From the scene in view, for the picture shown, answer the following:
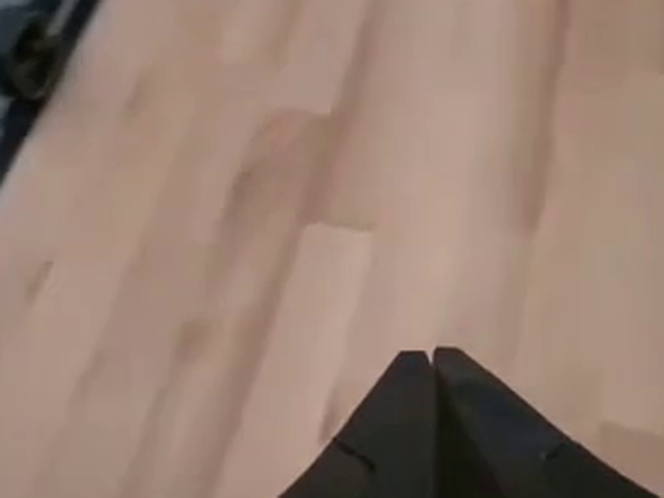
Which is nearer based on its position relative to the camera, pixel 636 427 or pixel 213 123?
pixel 636 427

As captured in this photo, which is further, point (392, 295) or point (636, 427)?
point (392, 295)

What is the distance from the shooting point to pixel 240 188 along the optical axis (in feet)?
1.50

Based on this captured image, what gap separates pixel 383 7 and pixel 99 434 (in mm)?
339

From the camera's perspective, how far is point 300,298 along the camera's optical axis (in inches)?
16.43

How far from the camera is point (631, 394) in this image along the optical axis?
0.38 meters

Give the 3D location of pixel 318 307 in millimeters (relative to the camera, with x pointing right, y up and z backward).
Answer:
(-7, -33, -414)

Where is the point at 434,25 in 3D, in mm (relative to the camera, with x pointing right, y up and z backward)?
(72, 156, -506)

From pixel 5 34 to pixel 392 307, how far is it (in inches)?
11.61

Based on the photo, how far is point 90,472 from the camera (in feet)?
1.25

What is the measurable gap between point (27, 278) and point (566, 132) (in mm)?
342

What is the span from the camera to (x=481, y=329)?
15.69 inches

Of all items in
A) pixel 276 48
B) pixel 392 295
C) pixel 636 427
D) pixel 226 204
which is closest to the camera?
pixel 636 427

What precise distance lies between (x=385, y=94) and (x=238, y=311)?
17.6 cm

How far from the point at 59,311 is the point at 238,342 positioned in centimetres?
10.9

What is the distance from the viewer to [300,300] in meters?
0.42

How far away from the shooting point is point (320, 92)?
1.597ft

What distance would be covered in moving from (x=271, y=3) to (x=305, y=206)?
175 millimetres

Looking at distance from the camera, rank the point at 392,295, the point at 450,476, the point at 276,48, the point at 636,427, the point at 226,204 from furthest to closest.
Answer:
the point at 276,48
the point at 226,204
the point at 392,295
the point at 636,427
the point at 450,476

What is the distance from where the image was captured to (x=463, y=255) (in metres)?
0.42

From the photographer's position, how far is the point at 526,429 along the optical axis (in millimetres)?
77

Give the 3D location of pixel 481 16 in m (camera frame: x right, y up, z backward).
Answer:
(0.105, 0.162, -0.506)
